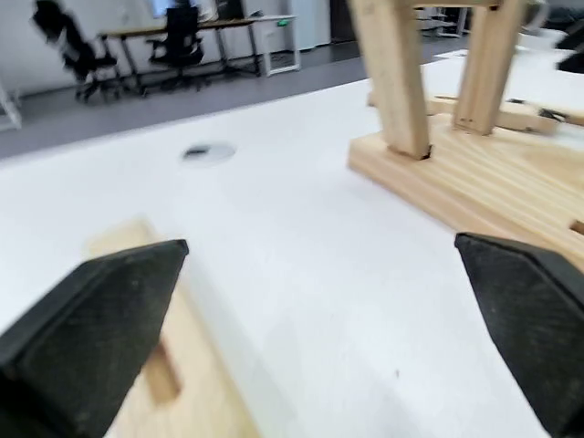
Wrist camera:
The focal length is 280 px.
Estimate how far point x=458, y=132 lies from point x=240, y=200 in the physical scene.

0.223 metres

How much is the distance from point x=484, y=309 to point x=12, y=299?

0.245 metres

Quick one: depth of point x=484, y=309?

0.083 metres

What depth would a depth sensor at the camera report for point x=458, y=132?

0.276 metres

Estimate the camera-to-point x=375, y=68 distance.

0.208 metres

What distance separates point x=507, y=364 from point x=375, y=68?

0.208 metres

